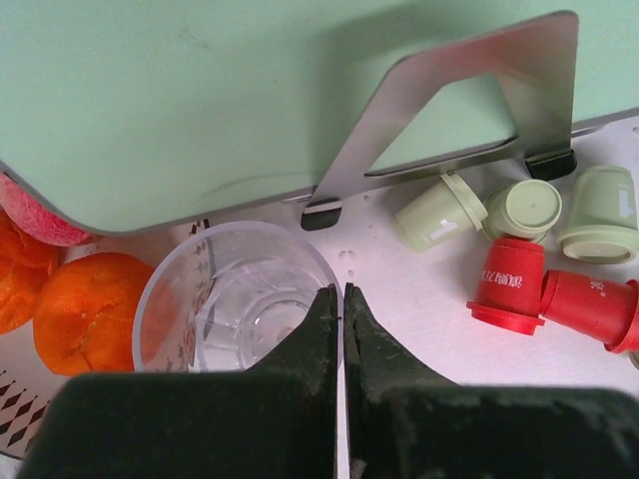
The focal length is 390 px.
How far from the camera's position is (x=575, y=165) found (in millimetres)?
199

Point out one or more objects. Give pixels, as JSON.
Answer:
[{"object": "clear cup", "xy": [235, 300]}]

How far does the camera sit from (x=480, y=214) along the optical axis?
7.41 inches

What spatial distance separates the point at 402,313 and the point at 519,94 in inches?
5.15

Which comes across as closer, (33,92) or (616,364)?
(33,92)

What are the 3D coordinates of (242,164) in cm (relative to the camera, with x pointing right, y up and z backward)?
(-3.4, 3.3, -17.0)

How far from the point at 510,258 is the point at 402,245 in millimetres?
58

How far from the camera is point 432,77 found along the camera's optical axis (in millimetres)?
96

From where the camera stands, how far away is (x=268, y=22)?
123 millimetres

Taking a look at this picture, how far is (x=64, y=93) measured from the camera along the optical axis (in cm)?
13.8

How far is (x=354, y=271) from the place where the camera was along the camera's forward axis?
0.225 m

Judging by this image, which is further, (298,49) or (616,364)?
(616,364)

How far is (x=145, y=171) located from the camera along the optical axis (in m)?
0.170

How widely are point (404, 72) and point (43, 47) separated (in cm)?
11.7

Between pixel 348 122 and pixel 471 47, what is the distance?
0.071 meters

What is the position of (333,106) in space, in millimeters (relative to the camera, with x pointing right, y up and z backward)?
(5, 51, -148)

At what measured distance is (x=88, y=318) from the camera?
19.7 centimetres
